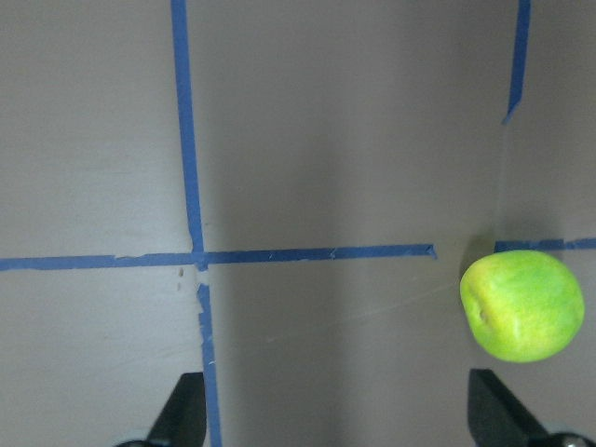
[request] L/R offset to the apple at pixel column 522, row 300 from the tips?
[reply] right 0.14 metres
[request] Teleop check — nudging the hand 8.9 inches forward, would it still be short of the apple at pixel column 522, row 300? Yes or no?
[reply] no
